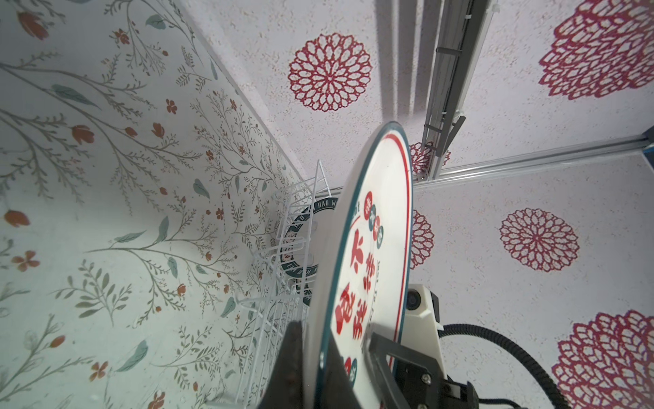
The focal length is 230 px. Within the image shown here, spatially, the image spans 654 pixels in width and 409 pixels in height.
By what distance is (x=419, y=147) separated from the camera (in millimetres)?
676

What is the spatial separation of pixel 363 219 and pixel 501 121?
657 millimetres

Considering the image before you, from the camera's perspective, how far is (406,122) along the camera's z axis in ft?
1.93

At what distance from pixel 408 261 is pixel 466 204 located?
25.86 inches

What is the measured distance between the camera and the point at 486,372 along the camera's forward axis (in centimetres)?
59.1

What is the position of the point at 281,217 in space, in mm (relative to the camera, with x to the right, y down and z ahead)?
(-62, 33, 539)

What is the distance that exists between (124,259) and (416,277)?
74.2 cm

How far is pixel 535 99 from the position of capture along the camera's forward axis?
1.701ft

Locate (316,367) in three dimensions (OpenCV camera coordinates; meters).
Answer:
(0.003, 0.043, 0.065)

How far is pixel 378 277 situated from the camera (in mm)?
194

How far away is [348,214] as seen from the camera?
0.08 meters

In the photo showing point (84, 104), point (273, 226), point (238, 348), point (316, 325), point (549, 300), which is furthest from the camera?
point (549, 300)

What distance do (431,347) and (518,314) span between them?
592 mm

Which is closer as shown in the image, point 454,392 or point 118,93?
point 454,392

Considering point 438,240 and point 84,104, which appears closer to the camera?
point 84,104

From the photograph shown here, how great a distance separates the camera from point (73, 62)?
0.19 metres

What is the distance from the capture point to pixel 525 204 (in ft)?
2.26

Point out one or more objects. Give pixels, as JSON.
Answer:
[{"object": "rack wires", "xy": [280, 270]}]
